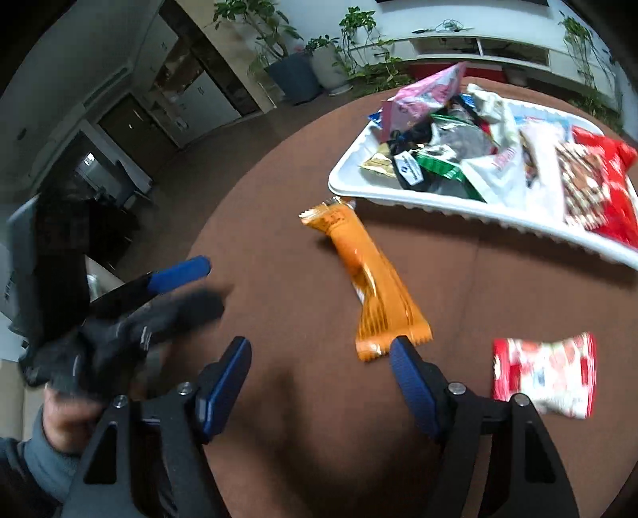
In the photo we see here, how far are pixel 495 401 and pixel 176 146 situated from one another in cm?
537.4

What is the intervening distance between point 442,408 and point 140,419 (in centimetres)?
10.2

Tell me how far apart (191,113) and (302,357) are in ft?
13.647

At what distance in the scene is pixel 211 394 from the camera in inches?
2.79

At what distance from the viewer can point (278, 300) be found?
190 millimetres

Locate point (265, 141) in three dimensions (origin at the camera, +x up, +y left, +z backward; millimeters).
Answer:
(1125, 458, -1801)

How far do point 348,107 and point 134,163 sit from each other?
483.9 cm

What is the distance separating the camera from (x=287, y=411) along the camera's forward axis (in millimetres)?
138

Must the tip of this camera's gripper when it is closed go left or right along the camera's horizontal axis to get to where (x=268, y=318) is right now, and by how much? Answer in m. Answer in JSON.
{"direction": "left", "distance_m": 0.041}

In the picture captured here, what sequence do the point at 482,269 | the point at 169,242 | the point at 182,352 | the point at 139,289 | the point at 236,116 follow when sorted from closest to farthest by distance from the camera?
the point at 482,269 < the point at 139,289 < the point at 182,352 < the point at 169,242 < the point at 236,116

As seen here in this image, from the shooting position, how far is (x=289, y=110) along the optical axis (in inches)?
80.47

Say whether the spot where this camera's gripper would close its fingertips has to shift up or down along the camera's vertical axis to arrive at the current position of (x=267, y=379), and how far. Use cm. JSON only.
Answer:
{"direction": "down", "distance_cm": 3.6}

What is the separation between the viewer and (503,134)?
133mm

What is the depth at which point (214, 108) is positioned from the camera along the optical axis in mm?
2563

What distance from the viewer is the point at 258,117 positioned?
242.5 cm

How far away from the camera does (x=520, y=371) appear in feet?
0.273

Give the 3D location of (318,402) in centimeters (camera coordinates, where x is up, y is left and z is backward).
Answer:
(-7.6, 0.1, -13.3)

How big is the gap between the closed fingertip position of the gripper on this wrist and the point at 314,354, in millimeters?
27

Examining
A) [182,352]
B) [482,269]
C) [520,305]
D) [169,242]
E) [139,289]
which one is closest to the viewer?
[520,305]

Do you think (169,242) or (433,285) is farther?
(169,242)

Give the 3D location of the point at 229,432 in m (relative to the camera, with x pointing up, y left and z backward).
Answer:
(-0.117, 0.067, -0.145)

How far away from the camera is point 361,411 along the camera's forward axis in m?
0.120

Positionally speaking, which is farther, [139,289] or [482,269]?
[139,289]

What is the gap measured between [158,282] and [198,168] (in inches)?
115.04

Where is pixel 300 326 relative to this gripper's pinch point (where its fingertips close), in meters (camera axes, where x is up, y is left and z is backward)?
(0.001, 0.015, -0.039)

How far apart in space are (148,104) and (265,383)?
16.800ft

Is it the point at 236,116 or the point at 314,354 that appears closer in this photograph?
the point at 314,354
